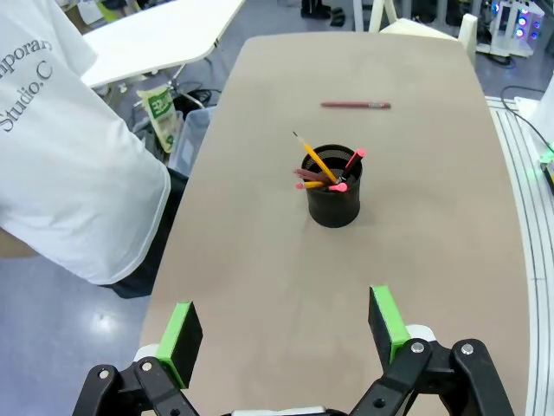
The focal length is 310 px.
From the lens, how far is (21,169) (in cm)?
37.5

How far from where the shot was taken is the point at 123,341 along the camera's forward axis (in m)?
1.448

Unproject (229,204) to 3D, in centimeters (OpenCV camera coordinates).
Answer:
(-8.5, -1.8, 53.9)

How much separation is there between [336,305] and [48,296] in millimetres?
2098

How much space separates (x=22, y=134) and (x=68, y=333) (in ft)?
5.531

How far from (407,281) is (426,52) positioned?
57.8cm

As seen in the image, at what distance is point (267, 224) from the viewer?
506mm

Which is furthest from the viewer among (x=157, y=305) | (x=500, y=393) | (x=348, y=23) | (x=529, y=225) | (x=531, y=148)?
(x=348, y=23)

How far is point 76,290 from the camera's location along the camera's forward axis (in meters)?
1.647

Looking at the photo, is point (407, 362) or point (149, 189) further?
point (149, 189)

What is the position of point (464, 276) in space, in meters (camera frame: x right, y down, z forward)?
(0.273, 0.091, 0.401)

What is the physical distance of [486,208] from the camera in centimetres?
44.1

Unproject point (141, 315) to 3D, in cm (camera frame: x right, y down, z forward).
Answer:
(-72.8, 53.7, 149.8)

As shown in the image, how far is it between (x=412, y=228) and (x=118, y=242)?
0.560 meters

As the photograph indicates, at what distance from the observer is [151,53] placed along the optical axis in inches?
35.59

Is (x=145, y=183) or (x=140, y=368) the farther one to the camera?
(x=145, y=183)

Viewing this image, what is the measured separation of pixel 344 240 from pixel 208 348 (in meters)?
0.261

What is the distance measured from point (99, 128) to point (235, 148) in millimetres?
272

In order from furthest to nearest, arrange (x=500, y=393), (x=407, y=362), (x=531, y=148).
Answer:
(x=531, y=148)
(x=407, y=362)
(x=500, y=393)

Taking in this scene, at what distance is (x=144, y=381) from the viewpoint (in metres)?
0.086

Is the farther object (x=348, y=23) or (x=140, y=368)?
(x=348, y=23)

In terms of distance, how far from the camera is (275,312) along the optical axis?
17.18 inches

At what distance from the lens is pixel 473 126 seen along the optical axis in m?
0.520
